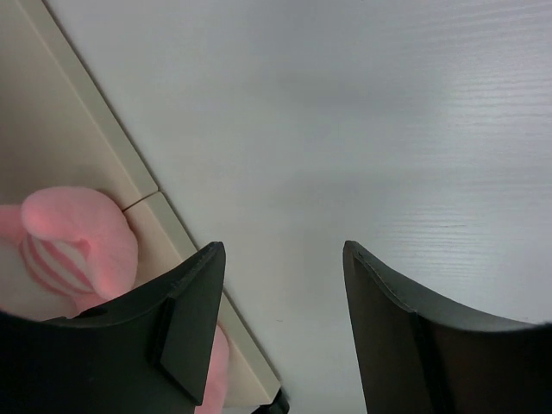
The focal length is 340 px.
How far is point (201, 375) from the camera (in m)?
0.110
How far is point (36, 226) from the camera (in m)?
0.231
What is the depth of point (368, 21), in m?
0.204
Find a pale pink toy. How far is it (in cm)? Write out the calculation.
Position in the image: (72, 235)
Endpoints: (20, 253), (137, 253)
Span in the image = 137 − 20 = 117 px
Real span ≈ 9.0 cm
Depth = focal length × real span ÷ span in the image = 340 × 9.0 ÷ 117 = 26.2 cm
